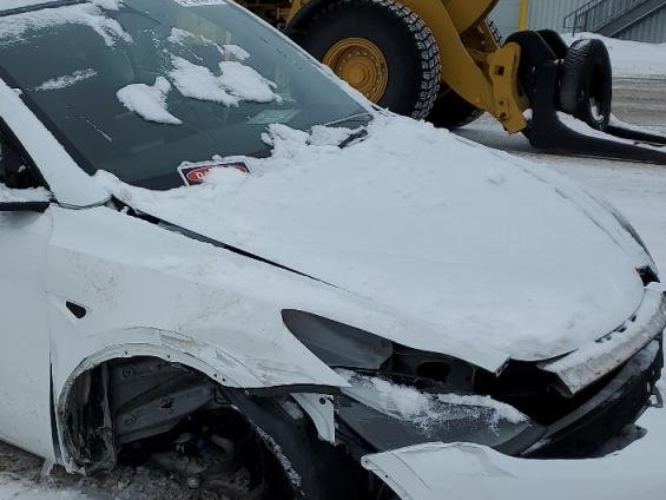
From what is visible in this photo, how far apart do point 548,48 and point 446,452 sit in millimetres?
7298

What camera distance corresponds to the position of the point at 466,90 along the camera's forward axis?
9388mm

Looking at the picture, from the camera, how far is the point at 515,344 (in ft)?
8.19

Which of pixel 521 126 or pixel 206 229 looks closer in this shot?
pixel 206 229

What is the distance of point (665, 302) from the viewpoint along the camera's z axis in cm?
317

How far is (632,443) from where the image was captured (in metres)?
2.52

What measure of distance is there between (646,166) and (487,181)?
6119 millimetres

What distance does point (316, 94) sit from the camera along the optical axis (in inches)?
156

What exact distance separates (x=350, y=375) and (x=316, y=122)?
4.74 ft

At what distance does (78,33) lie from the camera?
3.45 meters

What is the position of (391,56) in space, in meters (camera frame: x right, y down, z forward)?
(0.47, -1.60, 9.04)

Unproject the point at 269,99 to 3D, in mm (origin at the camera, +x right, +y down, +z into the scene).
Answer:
(-226, -523, 3719)

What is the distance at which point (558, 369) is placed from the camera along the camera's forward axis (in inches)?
99.5

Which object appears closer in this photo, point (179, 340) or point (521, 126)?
point (179, 340)

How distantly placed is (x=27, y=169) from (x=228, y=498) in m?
1.19

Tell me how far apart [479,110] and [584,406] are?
26.3 ft

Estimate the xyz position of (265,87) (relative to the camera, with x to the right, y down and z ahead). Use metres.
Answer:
(-0.24, -0.57, 3.78)

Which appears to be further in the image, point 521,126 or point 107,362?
point 521,126

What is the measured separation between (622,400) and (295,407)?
32.3 inches

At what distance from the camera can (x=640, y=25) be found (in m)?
26.6

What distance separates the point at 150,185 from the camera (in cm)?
296
